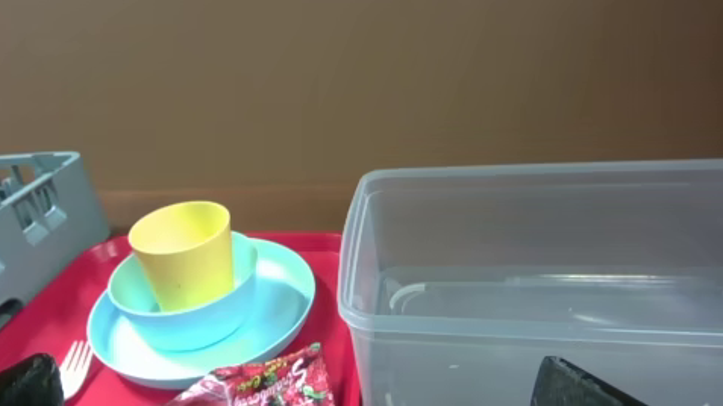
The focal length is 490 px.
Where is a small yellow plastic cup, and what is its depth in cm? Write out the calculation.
Pixel: (178, 237)
Endpoints: (144, 271), (231, 236)
Size in the image = sqrt((231 - 144)**2 + (271 - 236)**2) = 94 px
Real size ~ 6.5 cm
Distance from the camera = focal length * real size / size in the image = 490 * 6.5 / 94 = 33.9 cm
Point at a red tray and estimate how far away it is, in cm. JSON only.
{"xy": [44, 329], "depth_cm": 41.8}
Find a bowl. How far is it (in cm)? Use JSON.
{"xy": [182, 329], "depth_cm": 34.5}
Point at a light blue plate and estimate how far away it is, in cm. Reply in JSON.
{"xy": [161, 368], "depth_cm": 34.8}
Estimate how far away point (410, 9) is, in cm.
53.5
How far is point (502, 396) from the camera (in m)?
0.242
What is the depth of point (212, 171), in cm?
66.1
